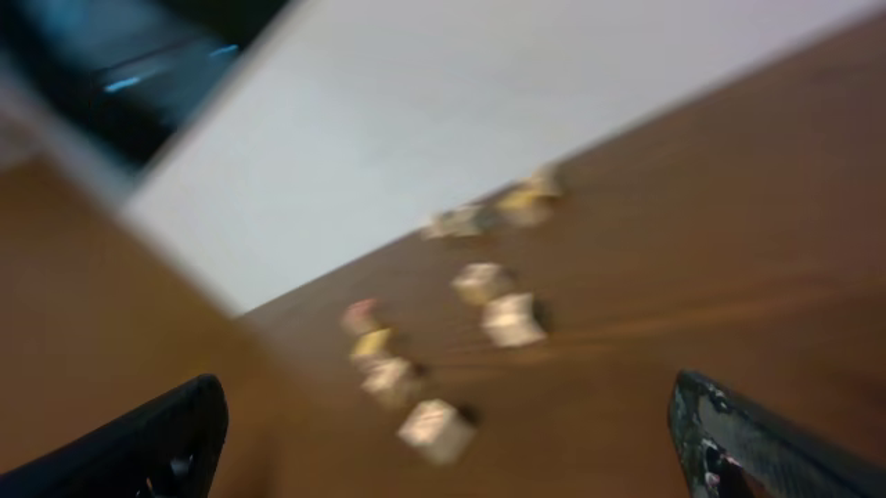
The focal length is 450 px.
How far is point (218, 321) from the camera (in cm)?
105.6
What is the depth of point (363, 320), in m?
0.57
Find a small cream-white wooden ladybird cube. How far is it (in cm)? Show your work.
Pixel: (512, 327)
Endpoints: (503, 296), (519, 345)
Size in pixels = sqrt((519 - 503)^2 + (345 - 296)^2) = 52 px
Real size ≈ 4.3 cm
Depth = focal length * real size / size in pixels = 450 * 4.3 / 52 = 37.2 cm
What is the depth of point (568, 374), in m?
0.32
